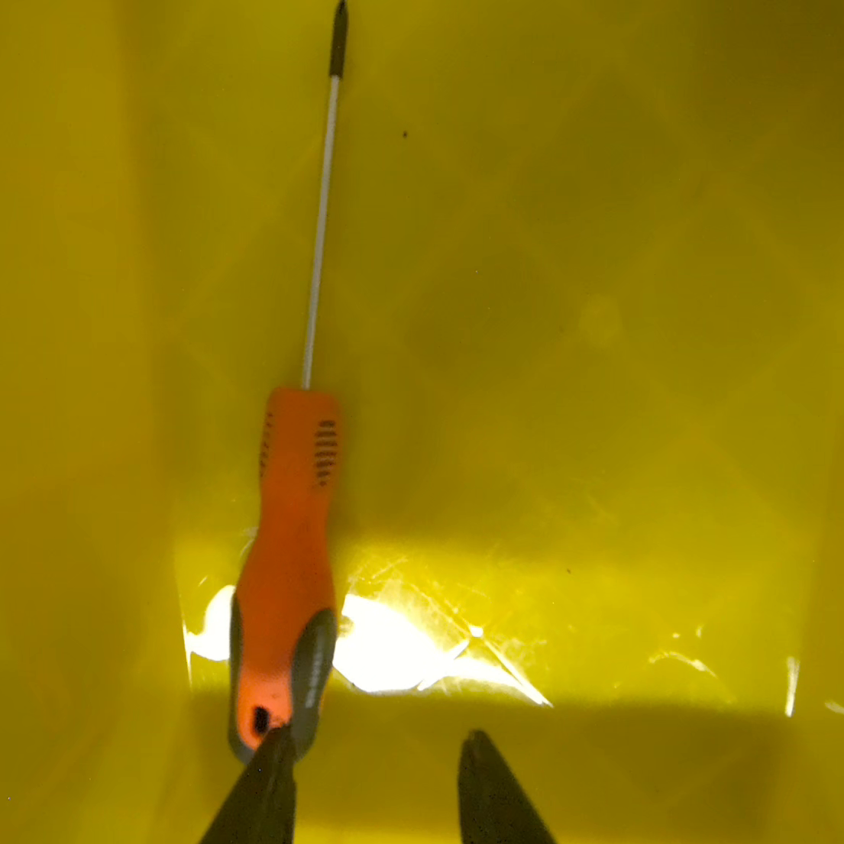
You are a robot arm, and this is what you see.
From the wrist cam's viewpoint, getting the tool on the bin at <708, 318> means going up.
The straight-line distance between the gripper tips and the screwdriver at <292, 556> is 4.5 cm.
To reach the bin at <708, 318>, the hand has to go right.
The forward offset of the bin at <708, 318> from the gripper's fingertips along the tool axis is 5.2 cm.
